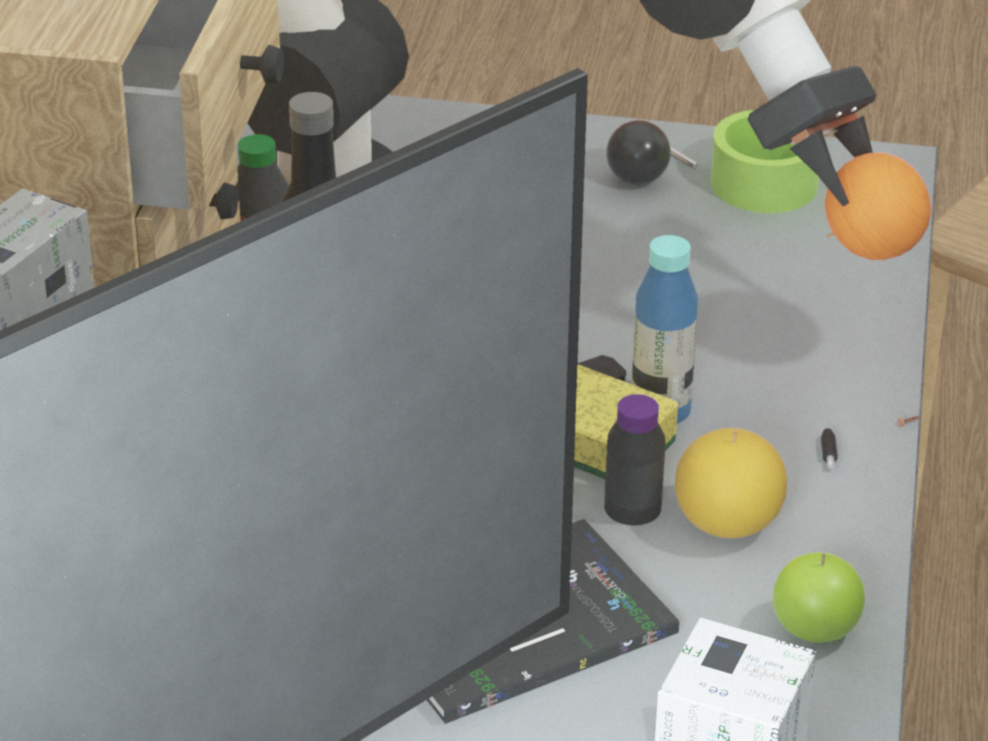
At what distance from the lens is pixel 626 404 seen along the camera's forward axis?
6.059ft

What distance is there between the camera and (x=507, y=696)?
1732 mm

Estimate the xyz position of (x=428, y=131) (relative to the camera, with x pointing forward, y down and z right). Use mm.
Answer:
(2333, -217, -59)

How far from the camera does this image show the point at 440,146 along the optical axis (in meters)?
1.305

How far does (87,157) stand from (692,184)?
27.16 inches

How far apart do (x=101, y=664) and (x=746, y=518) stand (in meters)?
0.652

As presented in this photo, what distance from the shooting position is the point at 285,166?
2183 mm

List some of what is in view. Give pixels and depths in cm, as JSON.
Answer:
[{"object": "plug", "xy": [829, 447], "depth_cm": 194.2}, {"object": "ball", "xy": [638, 152], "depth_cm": 222.4}]

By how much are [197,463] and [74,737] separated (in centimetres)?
15.9

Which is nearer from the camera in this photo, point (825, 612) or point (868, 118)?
point (825, 612)

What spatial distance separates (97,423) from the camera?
1.224 meters

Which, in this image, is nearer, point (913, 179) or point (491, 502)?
point (491, 502)

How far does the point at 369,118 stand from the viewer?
2.176 meters

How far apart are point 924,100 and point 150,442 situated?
3030mm

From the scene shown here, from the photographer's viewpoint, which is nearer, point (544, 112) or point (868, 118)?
point (544, 112)

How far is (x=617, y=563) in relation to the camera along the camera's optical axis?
183.1 centimetres

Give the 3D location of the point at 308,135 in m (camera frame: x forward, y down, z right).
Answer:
(1.778, -0.163, -0.128)

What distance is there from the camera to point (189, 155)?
1741mm
